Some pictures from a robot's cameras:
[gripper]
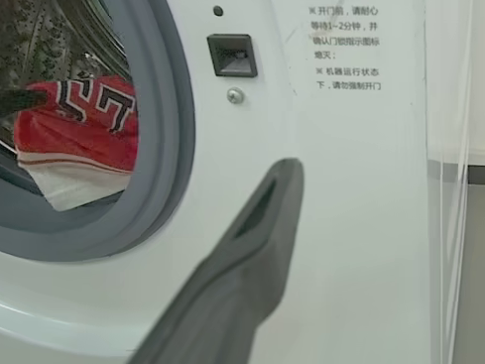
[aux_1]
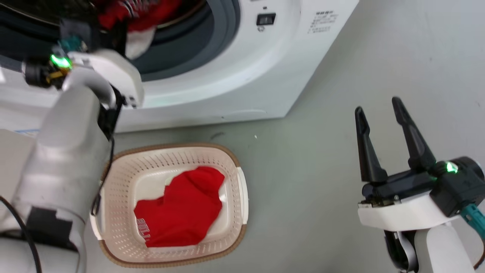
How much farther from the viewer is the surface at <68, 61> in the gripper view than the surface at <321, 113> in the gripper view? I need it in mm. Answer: ~523 millimeters
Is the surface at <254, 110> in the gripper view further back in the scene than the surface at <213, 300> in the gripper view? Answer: yep
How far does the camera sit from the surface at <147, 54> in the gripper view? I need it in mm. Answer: ~275 millimeters
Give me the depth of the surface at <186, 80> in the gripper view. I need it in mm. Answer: ~282 millimeters
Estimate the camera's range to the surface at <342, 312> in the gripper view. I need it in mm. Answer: ~307 millimeters
